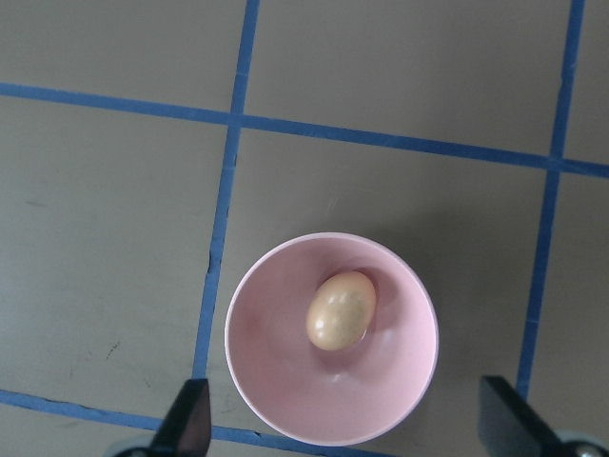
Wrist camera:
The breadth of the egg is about 41 mm.
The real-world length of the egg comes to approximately 58 mm.
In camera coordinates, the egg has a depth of 297 mm.
